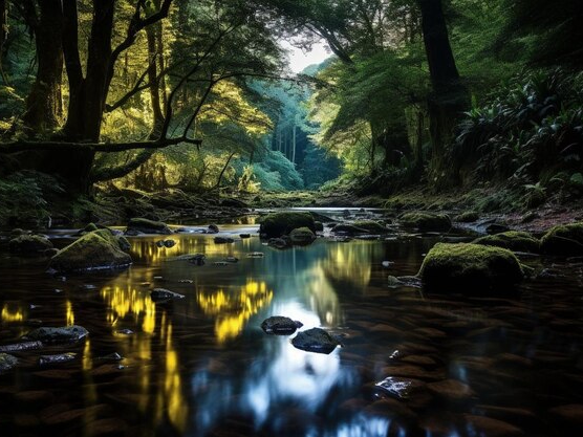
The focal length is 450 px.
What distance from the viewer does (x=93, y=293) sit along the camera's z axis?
350cm

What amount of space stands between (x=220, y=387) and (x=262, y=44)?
41.9ft

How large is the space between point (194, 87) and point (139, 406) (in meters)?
17.0

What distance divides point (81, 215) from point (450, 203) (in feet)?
33.7

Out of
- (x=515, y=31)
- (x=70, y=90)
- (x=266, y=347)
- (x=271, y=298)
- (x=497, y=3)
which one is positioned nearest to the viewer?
(x=266, y=347)

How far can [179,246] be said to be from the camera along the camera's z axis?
700 centimetres

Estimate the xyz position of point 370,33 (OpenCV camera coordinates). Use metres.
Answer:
(4.20, -9.88, 24.15)

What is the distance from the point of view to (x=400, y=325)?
2.80 meters

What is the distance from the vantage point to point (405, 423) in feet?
5.17

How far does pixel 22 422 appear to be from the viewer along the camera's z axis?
1500 millimetres

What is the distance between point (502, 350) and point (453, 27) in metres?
22.3

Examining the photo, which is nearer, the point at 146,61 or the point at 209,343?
the point at 209,343

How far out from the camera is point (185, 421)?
1575 mm

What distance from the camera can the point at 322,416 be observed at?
1644 millimetres

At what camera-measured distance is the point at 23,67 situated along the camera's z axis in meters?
18.3

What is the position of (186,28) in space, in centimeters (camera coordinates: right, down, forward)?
(-357, -643, 1520)

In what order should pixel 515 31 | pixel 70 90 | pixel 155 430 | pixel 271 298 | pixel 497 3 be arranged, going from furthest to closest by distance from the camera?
pixel 497 3
pixel 70 90
pixel 515 31
pixel 271 298
pixel 155 430

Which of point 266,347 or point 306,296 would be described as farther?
point 306,296

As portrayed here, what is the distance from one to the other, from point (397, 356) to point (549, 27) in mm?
6241

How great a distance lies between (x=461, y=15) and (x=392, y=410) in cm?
1870

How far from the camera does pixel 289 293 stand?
149 inches

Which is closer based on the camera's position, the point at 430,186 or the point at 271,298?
the point at 271,298

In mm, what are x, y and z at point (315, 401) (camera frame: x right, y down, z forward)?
(92, 719, 1773)
